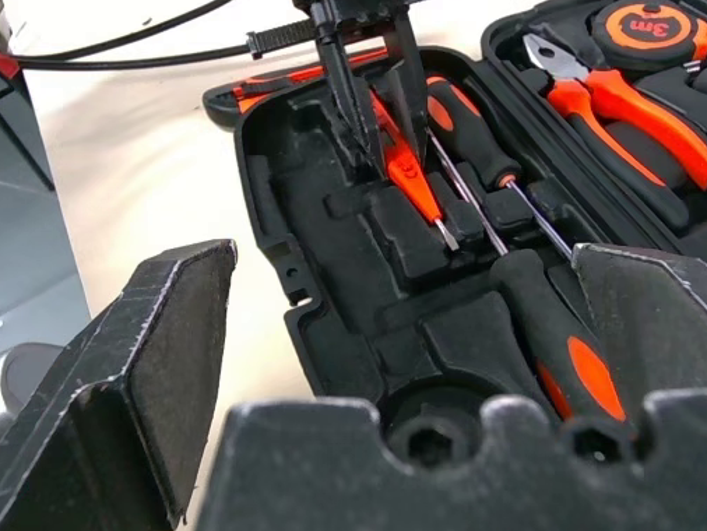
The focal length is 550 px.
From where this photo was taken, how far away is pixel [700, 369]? 6.4 cm
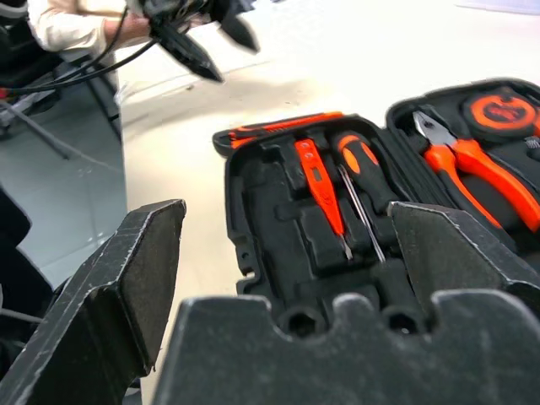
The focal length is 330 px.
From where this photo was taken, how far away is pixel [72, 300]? 5.5 cm
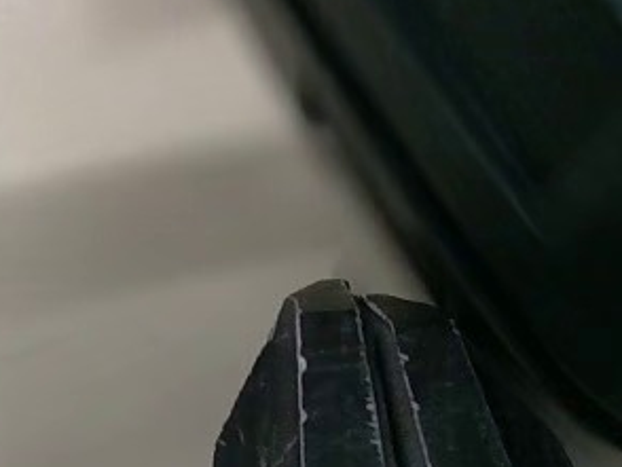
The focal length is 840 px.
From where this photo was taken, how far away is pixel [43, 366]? 9.5 cm
